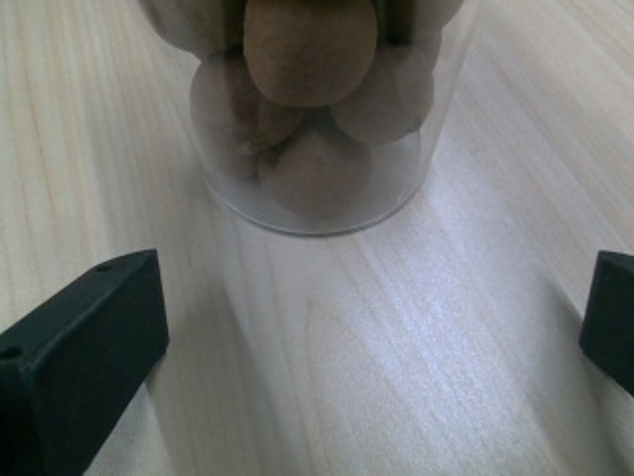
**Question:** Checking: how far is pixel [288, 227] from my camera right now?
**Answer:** Pixel [288, 227] sits about 128 mm away.

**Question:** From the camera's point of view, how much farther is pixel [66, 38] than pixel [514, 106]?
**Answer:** Pixel [66, 38] is 25 mm farther back.

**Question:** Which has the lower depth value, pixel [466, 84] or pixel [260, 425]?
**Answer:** That would be pixel [260, 425].

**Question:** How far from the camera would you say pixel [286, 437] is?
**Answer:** Estimated at 102 mm.

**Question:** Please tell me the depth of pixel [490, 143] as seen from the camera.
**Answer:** Roughly 141 mm.

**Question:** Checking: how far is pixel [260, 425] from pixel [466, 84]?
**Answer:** 132 mm or so.

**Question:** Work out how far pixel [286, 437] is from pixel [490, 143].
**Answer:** That's roughly 109 mm.

